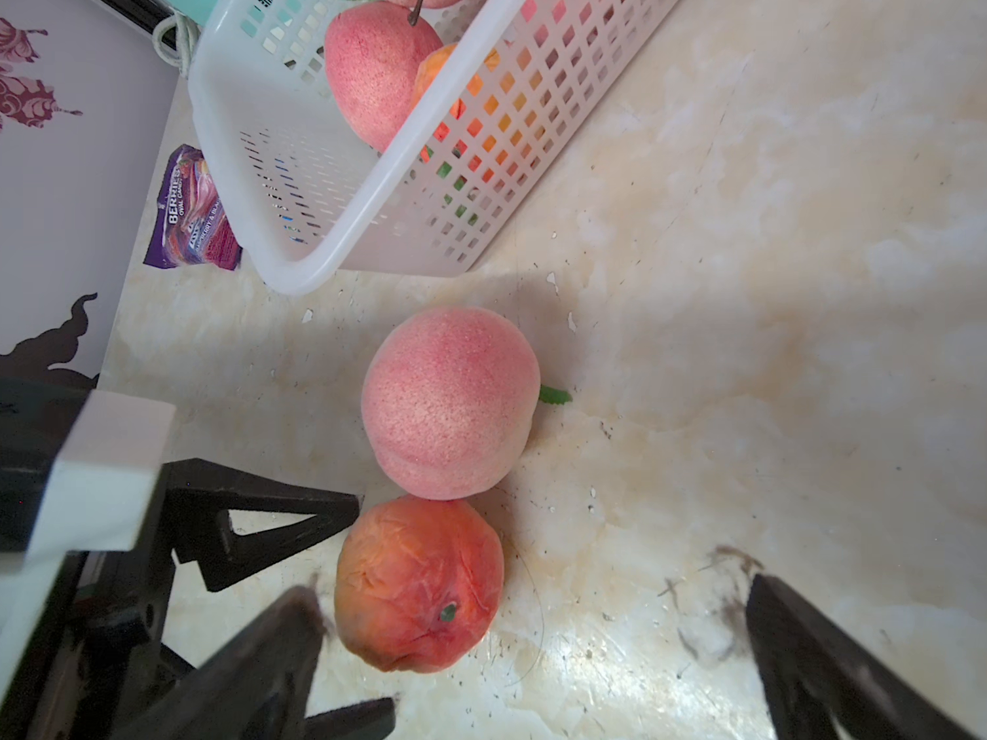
Is the wrinkled orange-red peach at pixel <418, 583> located at the right of the gripper, in this picture?
no
For a straight-on approach to the white perforated basket at pixel <259, 182>, what lateral and vertical repositioning does the gripper need first? Answer in a sentence.
Move 0.150 metres to the left and 0.061 metres up to align with the white perforated basket at pixel <259, 182>.
Tell me whether the jaws would still fall short of the white perforated basket at pixel <259, 182> once pushed 0.46 metres along their axis.
no
